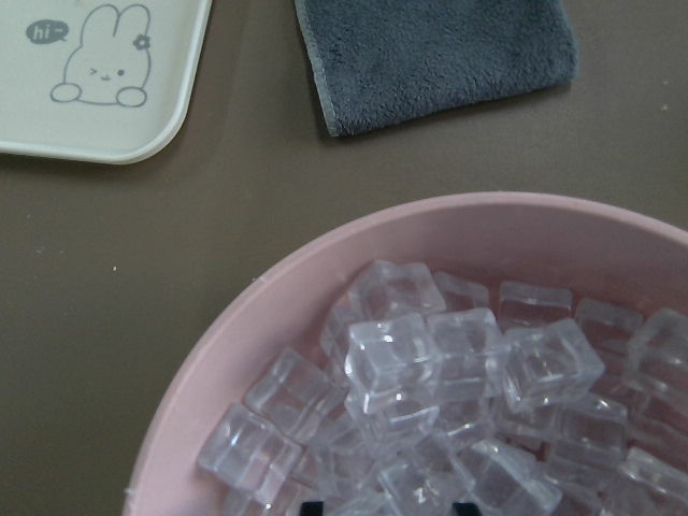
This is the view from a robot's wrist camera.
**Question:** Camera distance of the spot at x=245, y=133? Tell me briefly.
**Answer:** Roughly 26.2 centimeters.

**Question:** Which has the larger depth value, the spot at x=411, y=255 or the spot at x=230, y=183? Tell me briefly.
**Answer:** Probably the spot at x=230, y=183.

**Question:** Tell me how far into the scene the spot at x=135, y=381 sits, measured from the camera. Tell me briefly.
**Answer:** 24.6 centimeters.

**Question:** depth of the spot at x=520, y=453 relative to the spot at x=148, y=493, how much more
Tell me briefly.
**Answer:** I'd say 2.3 centimeters.

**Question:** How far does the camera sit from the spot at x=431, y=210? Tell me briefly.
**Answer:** It's 13.6 centimeters away.

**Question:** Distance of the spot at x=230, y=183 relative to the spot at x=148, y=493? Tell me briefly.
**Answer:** Roughly 15.8 centimeters.

